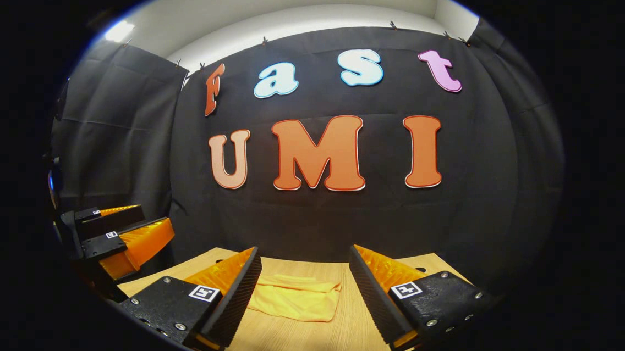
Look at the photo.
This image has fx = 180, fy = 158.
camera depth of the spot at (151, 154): 64 centimetres
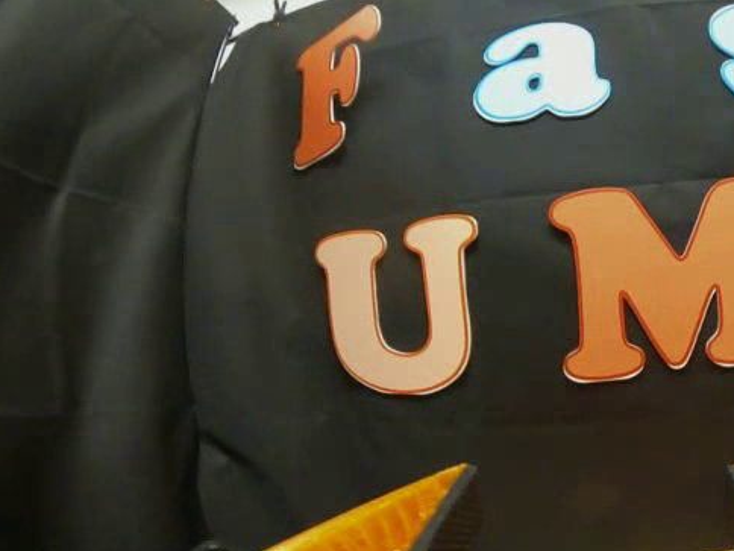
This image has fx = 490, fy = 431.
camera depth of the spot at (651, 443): 61 centimetres
